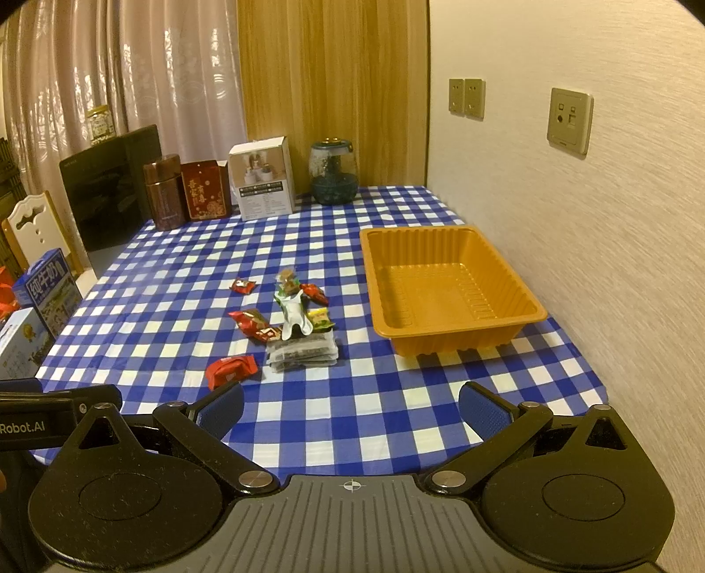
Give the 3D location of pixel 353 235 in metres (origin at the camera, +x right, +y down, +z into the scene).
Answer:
(0.005, -0.149, 0.699)

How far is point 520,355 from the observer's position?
1.292ft

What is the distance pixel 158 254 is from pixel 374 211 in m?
0.54

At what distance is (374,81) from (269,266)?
0.59 m

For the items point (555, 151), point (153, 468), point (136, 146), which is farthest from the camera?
point (136, 146)

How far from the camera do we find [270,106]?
2.470 ft

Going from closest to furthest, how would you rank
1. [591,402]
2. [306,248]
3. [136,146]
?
[591,402], [306,248], [136,146]

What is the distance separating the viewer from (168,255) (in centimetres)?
67.6

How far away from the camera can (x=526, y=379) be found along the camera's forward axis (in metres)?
0.36

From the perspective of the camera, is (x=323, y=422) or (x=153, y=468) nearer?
(x=153, y=468)

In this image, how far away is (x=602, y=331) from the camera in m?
0.34

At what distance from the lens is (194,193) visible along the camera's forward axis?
77.0 centimetres

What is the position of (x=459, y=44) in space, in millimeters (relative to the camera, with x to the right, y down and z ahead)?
(249, -599, 552)

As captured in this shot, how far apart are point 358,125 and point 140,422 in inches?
36.29

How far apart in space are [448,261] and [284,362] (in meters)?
0.35

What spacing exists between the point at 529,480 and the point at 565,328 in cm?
47.1

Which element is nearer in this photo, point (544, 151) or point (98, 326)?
point (544, 151)

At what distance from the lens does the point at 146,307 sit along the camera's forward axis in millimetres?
518

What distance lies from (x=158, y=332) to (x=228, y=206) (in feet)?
1.56

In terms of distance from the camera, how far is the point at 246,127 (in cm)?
77.7

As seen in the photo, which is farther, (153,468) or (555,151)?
(555,151)

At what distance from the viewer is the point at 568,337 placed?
408 millimetres

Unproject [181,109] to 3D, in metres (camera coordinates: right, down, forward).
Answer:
(-0.903, -1.037, 1.356)
